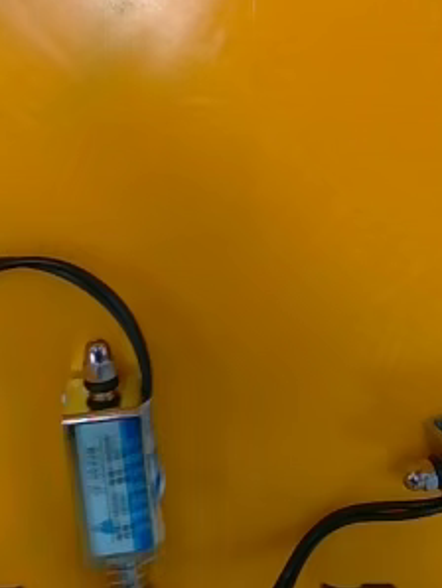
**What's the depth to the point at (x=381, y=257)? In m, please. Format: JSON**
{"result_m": 0.142}

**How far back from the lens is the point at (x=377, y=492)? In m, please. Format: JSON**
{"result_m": 0.155}

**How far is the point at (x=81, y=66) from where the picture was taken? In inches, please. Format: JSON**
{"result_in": 5.0}

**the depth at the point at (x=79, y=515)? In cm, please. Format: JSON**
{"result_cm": 14.0}

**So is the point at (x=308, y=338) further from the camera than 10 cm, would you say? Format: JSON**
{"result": true}

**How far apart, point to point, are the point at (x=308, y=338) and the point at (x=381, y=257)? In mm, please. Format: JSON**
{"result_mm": 20}

